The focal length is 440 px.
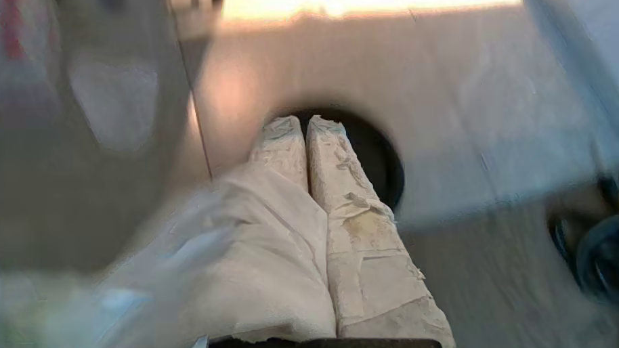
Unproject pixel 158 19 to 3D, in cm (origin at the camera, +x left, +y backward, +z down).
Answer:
(34.9, -96.1, -35.4)

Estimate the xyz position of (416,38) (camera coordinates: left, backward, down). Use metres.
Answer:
(-0.272, -1.153, -0.351)

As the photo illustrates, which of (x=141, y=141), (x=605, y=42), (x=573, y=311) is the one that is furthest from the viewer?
(x=605, y=42)

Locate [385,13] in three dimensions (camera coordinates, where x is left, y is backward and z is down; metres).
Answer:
(-0.195, -1.155, -0.420)

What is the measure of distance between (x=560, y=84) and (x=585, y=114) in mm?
99

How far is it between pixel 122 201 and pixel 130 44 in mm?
362

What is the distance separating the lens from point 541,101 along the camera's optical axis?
1.189 metres

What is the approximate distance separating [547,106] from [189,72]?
2.998ft

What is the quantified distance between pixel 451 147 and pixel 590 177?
0.364 m

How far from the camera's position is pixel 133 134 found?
852 mm

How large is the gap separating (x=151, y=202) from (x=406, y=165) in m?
0.556

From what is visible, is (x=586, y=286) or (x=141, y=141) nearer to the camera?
(x=141, y=141)

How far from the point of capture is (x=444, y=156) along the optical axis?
1044 millimetres

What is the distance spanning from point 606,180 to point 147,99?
3.591 ft

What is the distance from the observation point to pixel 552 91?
121.3 centimetres

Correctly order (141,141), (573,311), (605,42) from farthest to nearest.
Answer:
(605,42) → (573,311) → (141,141)

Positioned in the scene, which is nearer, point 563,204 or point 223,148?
point 223,148

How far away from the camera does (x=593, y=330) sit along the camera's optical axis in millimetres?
982

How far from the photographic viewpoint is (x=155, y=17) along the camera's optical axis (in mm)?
963

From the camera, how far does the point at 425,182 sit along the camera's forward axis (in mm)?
1006

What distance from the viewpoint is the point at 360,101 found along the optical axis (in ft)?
3.391

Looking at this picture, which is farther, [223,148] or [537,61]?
[537,61]

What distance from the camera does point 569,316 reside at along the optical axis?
980 millimetres
